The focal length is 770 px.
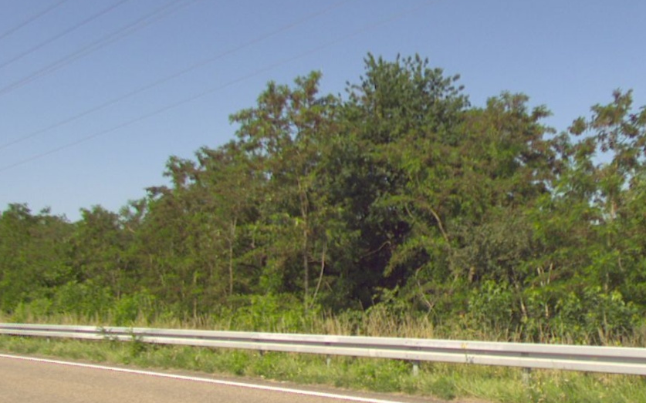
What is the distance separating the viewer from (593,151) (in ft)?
56.3

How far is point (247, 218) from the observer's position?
3565cm

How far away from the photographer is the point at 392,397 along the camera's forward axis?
420 inches

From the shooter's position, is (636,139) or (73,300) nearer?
(636,139)

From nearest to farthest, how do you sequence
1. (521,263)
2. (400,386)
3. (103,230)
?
(400,386) < (521,263) < (103,230)

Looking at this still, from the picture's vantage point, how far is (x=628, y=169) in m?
16.5

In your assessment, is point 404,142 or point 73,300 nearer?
point 404,142

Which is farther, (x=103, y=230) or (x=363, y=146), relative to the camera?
(x=103, y=230)

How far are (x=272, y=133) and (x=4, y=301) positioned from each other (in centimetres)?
2191

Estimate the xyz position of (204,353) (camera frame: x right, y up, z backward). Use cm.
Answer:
(-232, -292, -1531)

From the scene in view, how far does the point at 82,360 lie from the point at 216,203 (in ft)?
48.3

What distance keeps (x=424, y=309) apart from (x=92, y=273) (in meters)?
18.3

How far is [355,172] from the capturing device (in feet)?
99.5

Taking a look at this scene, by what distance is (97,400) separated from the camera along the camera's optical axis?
1153 cm

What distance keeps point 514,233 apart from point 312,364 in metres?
9.40

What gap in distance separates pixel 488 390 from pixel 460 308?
53.2 ft

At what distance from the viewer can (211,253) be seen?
31.4 meters

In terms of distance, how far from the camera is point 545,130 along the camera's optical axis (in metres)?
26.3

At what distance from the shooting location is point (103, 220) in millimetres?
38482

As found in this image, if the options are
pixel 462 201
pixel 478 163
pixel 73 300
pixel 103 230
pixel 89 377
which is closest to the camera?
pixel 89 377

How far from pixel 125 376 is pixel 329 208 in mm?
17336

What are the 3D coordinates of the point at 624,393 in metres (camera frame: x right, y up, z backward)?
(3.48, -2.14, -8.42)

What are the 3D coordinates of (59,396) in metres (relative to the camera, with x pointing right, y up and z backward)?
(-4.04, -2.95, -12.13)
